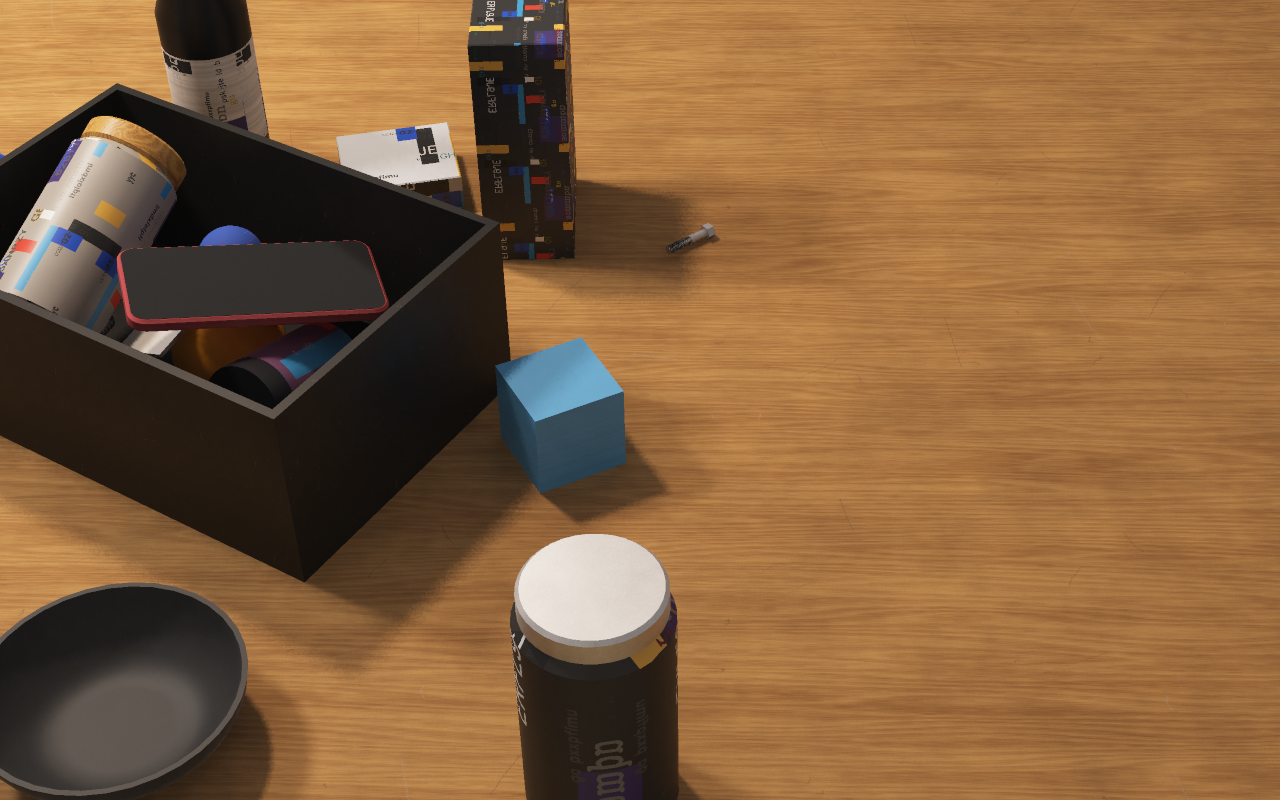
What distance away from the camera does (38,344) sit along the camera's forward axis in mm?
1079

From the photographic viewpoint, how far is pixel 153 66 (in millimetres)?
1489

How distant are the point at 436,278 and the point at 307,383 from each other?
0.108 metres

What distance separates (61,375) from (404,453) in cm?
19.6

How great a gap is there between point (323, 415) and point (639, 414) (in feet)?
0.720

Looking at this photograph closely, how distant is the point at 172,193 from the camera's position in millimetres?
1167

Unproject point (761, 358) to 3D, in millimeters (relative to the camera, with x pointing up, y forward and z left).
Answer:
(26, 1209, -76)

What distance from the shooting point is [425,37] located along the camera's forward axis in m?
1.514

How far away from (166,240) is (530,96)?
28.0cm

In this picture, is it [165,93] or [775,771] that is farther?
[165,93]

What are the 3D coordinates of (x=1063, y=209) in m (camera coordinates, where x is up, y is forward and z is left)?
(0.130, 1.324, -0.289)

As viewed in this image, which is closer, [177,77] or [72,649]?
[72,649]

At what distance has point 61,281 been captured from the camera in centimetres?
111.4

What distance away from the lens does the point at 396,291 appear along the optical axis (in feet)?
3.935

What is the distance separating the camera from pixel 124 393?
1.059 m

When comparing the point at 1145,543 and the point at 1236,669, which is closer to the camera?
the point at 1236,669

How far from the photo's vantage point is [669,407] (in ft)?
3.858
